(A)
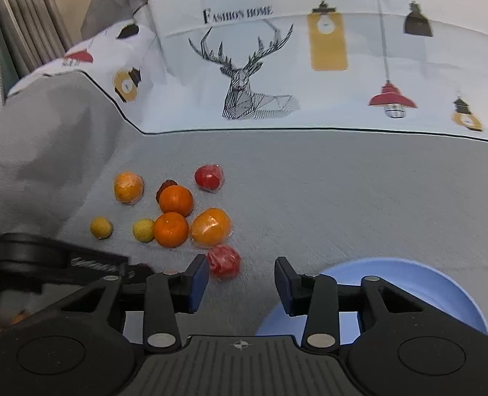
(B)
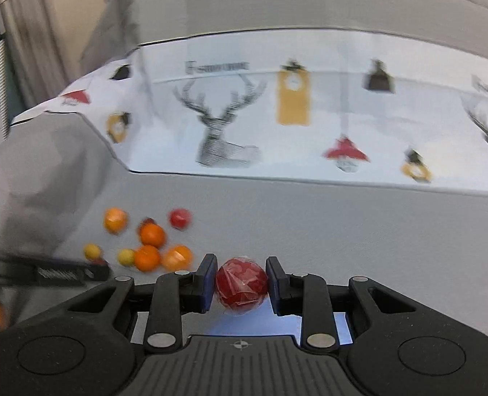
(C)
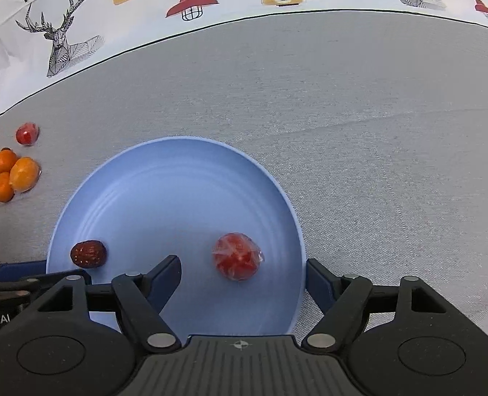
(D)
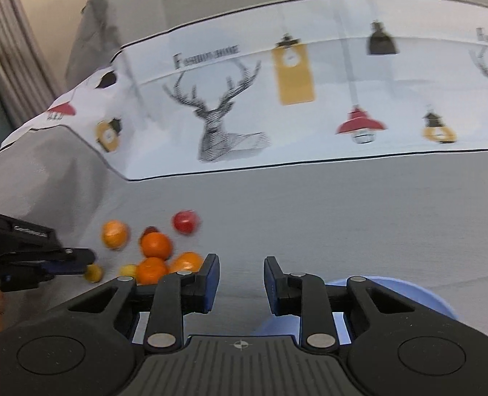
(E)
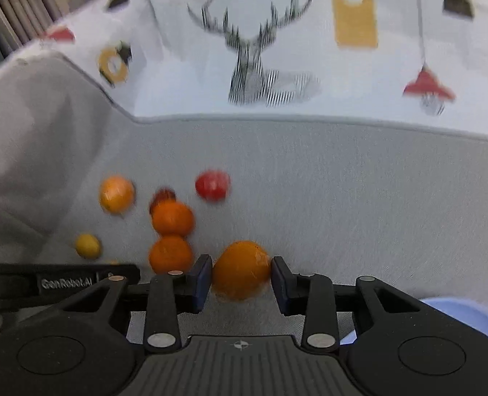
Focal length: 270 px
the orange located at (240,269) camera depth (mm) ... 136
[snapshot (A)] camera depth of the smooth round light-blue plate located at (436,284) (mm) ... 175
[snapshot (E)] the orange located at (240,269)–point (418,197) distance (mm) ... 192
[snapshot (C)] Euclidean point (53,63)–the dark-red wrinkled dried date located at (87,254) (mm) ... 402
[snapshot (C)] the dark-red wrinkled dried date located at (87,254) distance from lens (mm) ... 171
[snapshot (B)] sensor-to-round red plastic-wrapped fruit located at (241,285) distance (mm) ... 124
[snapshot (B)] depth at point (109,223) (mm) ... 375
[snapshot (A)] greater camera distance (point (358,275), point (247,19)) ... point (247,19)
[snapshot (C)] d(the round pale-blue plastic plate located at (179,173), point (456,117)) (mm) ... 281
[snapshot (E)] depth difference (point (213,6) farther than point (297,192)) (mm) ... 92
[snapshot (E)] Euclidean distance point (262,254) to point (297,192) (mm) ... 120
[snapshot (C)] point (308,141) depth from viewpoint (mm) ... 222
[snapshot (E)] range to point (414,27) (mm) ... 266
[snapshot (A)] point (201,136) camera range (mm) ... 403
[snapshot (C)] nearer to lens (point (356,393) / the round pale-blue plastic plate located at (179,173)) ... point (356,393)
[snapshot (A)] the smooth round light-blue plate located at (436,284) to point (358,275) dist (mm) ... 72
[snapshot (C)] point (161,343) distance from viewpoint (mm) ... 55
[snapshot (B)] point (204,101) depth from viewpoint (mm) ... 541
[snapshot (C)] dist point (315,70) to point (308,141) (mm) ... 97
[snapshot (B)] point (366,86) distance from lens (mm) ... 446
